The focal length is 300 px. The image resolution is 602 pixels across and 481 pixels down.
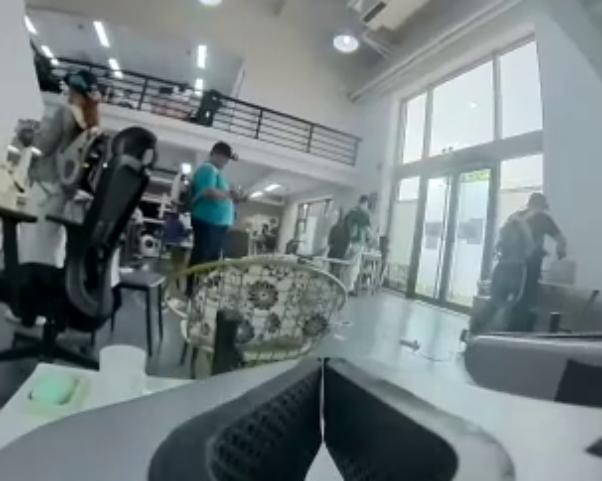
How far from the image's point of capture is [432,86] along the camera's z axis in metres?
5.102

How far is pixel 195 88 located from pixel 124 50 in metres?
1.635

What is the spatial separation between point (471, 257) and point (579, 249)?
1.747m

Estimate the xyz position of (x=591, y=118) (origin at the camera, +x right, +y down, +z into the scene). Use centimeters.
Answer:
(319.5, -128.3, 229.3)

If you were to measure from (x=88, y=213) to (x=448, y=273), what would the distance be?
475.7 centimetres

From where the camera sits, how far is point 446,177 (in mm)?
4672

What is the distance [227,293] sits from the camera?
0.693m

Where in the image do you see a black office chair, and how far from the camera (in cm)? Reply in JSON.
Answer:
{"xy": [94, 227], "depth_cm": 99.0}

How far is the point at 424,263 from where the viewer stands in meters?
4.952

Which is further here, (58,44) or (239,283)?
(58,44)

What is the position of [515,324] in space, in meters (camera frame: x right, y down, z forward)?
(2.269, 0.953, 2.737)

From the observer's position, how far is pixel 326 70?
5.977 m

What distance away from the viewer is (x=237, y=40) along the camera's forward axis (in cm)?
514.8

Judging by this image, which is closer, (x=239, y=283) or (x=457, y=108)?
(x=239, y=283)

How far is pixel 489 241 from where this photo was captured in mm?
3871

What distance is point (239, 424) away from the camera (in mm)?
69

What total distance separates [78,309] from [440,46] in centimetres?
577.3

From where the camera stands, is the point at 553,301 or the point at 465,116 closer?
the point at 553,301
